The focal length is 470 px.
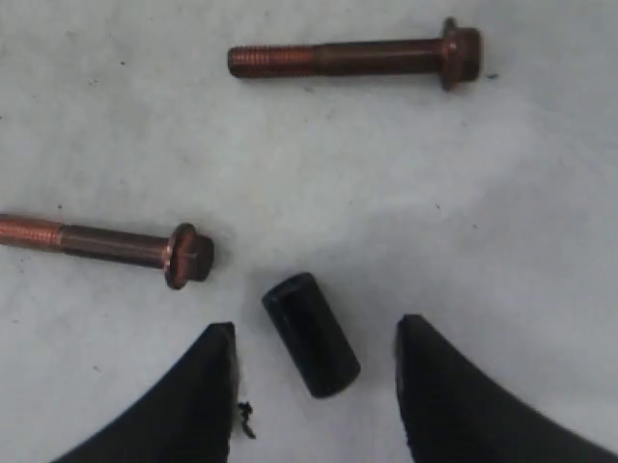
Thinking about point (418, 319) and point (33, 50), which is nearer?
point (418, 319)

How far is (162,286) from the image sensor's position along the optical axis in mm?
170

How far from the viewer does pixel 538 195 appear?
0.160 m

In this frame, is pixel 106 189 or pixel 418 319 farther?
pixel 106 189

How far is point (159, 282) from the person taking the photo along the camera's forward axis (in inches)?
6.68

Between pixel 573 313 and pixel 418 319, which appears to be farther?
pixel 573 313

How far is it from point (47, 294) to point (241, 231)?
0.074m

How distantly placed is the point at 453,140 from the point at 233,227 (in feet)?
0.266

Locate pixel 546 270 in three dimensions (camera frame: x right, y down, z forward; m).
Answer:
(0.079, 0.020, 0.162)

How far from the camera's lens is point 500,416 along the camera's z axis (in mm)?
76

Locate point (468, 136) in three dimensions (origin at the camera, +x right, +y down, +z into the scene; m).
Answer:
(0.053, -0.025, 0.160)

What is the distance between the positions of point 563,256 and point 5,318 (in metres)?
0.198

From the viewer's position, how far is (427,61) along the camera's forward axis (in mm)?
146

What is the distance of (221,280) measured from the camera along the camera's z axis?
0.168m

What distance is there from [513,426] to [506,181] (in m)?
0.104

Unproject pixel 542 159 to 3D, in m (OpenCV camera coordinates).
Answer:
(0.077, -0.017, 0.159)

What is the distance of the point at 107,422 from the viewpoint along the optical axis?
0.573 feet

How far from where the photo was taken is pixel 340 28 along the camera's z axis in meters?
0.160

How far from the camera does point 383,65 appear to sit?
0.149 meters

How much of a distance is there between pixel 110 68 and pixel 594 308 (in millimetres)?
184

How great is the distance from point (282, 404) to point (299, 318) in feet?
0.142
